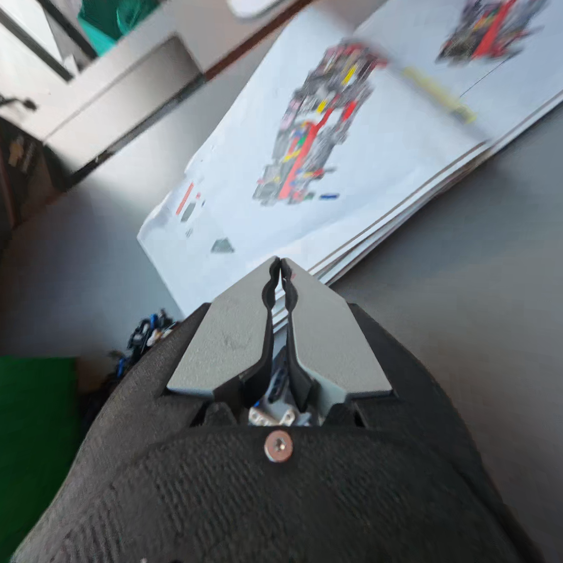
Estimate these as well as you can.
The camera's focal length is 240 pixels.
> What's the range from the camera to the spot at (294,94)?
217 millimeters
> Find the distance between the spot at (466,12) and the camera.
221 millimeters
> Which of the spot at (135,217) or the spot at (495,251) is the shorter distance from the camera?
The spot at (495,251)
> Roughly how far is the spot at (106,305) from the spot at (135,217) in the actual scene?
108 millimeters
> what depth is the spot at (106,305) at
269 millimeters
> Give the depth of the spot at (534,398) relative to the camera.
166 millimeters
